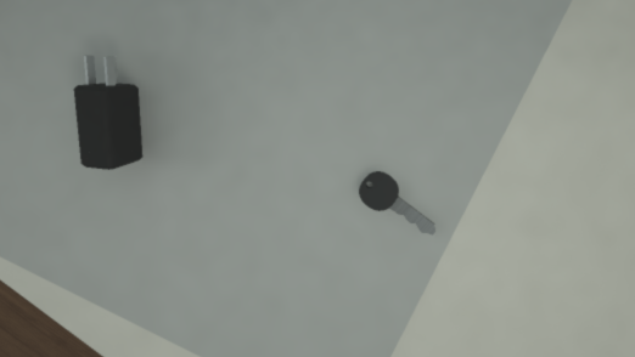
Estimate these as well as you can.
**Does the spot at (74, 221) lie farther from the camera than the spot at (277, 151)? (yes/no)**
yes

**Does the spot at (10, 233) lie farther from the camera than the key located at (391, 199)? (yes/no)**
yes

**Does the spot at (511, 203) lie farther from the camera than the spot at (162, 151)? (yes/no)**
no

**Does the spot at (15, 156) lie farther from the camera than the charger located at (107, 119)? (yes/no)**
yes

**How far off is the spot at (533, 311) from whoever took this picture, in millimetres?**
271 millimetres

